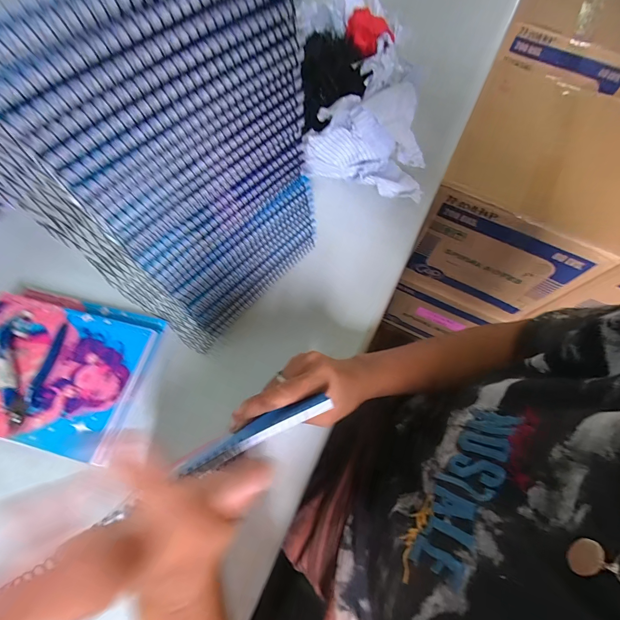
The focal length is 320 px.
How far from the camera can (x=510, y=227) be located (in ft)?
1.88

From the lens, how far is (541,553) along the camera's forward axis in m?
0.17

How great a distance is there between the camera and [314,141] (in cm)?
43.2

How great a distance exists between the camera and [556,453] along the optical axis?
191 millimetres

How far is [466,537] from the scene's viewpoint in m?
0.20

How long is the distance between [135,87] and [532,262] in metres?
0.68

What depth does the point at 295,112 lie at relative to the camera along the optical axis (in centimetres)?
28.6

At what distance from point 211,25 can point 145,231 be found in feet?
0.47

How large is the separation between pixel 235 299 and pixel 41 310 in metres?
0.24

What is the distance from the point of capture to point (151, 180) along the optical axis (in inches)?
8.93

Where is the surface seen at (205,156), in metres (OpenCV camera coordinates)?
(-0.080, -0.119, 0.247)

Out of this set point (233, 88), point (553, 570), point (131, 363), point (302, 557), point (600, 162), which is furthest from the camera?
point (600, 162)

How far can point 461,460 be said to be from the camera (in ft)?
0.83

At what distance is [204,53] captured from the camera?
0.632ft

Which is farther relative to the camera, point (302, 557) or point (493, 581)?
point (302, 557)

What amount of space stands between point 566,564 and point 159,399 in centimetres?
37.4

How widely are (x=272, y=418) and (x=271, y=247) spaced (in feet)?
0.72

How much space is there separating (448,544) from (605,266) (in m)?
0.58

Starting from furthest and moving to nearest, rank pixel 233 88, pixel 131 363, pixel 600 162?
pixel 600 162, pixel 131 363, pixel 233 88

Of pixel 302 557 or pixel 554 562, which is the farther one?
pixel 302 557

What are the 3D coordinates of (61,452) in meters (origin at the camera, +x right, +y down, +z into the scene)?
(-0.256, 0.147, 0.335)

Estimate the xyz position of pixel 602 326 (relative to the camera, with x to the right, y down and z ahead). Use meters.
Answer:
(0.204, 0.012, 0.219)

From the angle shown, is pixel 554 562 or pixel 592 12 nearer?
pixel 554 562
